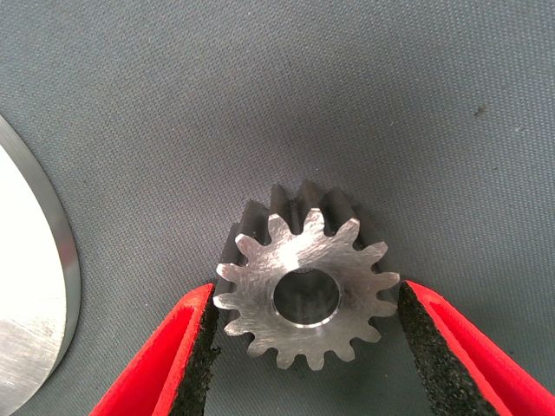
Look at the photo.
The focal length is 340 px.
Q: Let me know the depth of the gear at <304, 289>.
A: 8.8 centimeters
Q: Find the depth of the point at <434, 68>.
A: 8.1 centimeters
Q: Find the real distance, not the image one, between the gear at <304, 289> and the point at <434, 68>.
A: 6.4 centimeters
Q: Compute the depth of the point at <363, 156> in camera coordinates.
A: 8.8 centimeters
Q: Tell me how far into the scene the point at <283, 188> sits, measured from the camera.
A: 9.0 centimeters
